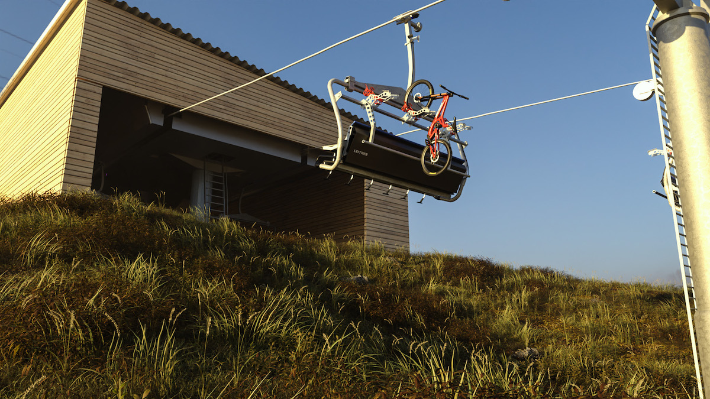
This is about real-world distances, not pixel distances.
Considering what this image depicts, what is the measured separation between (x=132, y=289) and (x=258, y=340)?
1374 millimetres

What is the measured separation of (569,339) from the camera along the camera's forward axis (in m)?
8.05

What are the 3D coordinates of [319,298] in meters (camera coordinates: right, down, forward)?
(-0.50, 1.38, 7.25)

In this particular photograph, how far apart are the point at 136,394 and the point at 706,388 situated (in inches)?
135

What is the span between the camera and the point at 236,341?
17.0ft

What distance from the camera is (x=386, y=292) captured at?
808 centimetres

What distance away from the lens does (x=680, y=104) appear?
10.1 ft

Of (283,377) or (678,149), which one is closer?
(678,149)

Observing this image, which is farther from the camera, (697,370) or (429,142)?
(429,142)

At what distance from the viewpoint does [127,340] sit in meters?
4.70

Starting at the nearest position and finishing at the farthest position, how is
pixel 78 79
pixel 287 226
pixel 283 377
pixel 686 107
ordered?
pixel 686 107 < pixel 283 377 < pixel 78 79 < pixel 287 226

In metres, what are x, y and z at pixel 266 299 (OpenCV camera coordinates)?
(-1.05, 1.19, 6.15)

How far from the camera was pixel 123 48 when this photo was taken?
11.8 metres

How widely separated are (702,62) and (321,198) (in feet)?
47.9

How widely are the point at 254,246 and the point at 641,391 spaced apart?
5.96 metres

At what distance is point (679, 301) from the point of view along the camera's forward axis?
10.8 m

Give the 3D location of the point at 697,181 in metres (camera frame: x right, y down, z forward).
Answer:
(1.94, -0.10, 2.94)

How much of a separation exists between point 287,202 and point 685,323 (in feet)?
41.8

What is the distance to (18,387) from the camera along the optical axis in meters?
3.66

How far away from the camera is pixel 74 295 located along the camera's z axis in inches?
193

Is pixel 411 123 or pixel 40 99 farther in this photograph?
pixel 40 99

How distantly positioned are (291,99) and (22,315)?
36.1 ft

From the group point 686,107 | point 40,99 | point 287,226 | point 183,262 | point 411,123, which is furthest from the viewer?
point 287,226
